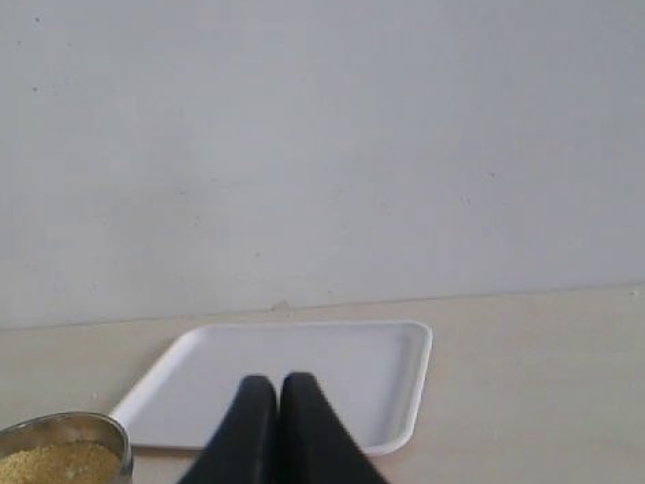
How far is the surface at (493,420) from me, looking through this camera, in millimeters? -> 498 mm
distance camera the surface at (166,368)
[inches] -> 25.2 in
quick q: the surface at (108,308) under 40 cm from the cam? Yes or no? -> no
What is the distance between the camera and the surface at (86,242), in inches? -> 29.1 in
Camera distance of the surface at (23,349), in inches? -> 29.4 in
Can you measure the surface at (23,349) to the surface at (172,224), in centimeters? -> 22.8 cm
